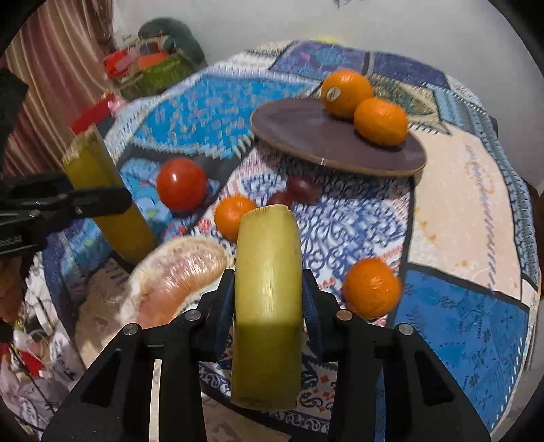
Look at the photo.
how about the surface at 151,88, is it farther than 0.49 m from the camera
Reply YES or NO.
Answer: YES.
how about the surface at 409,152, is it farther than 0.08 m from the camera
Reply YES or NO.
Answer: YES.
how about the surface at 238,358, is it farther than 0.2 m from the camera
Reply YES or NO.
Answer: NO.
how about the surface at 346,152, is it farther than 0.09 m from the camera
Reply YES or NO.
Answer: YES.
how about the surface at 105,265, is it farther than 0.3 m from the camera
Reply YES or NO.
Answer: NO.
